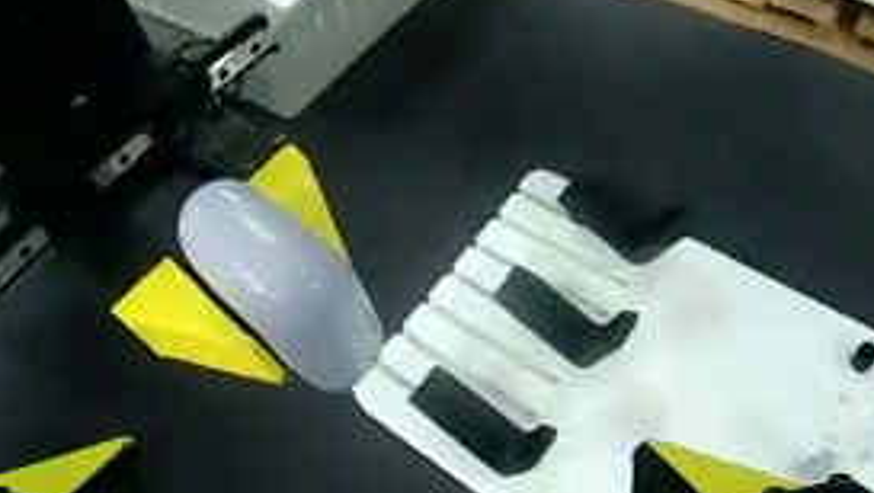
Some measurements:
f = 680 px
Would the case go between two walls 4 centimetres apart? yep
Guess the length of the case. 5.5 centimetres
